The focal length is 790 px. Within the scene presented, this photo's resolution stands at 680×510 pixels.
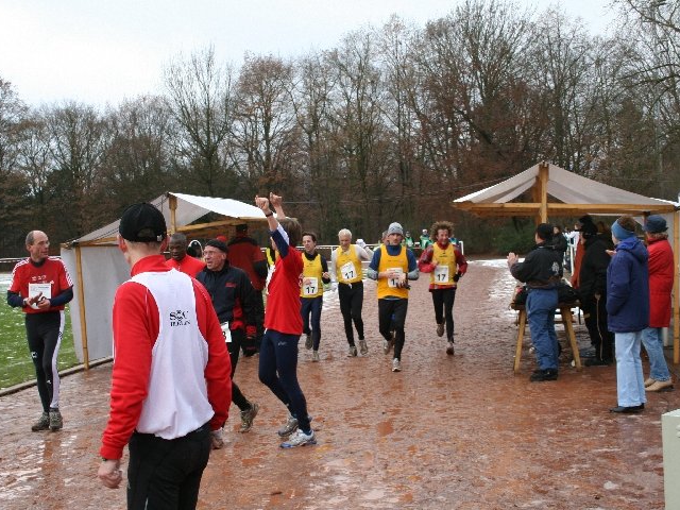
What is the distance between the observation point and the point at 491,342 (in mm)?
12899

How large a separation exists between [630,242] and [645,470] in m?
2.75

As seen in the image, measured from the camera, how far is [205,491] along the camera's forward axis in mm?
5645

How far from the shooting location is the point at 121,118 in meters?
61.1

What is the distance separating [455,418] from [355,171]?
46.2m

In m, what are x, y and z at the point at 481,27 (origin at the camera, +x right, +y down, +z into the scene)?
(8.48, -13.63, 46.99)

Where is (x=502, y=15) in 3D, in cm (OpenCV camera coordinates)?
(966, -1428, 4682)

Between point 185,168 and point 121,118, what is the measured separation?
11.2 m

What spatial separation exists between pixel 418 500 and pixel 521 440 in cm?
169

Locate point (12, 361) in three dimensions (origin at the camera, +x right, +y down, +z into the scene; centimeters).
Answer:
(-555, 181, 1345)

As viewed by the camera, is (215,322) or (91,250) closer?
(215,322)

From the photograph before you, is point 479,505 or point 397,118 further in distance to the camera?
point 397,118

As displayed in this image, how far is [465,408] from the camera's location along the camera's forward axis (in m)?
7.93

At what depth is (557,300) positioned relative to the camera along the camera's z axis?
9.26 metres

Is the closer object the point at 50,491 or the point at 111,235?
the point at 50,491

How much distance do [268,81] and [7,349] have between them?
1564 inches

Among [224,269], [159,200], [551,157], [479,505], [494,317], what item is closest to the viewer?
[479,505]

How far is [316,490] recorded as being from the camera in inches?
217

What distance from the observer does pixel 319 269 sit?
38.8ft

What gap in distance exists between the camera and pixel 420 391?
29.4 feet

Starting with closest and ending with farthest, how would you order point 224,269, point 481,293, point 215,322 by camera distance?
point 215,322, point 224,269, point 481,293

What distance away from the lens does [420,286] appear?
27115mm

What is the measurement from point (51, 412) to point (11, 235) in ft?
184
